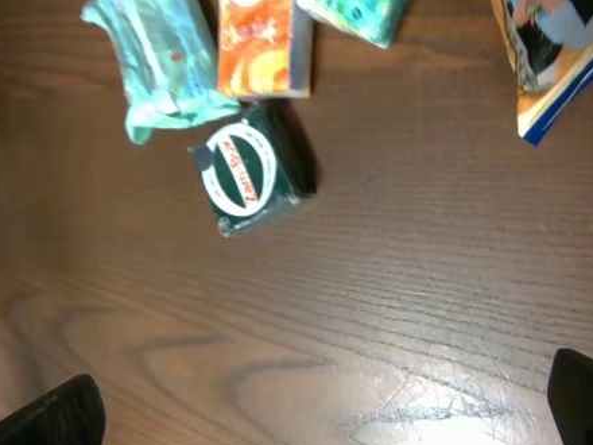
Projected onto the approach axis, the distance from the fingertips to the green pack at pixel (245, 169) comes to 18.7 cm.
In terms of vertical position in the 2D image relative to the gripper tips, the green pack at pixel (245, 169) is further up.
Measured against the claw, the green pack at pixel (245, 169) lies left.
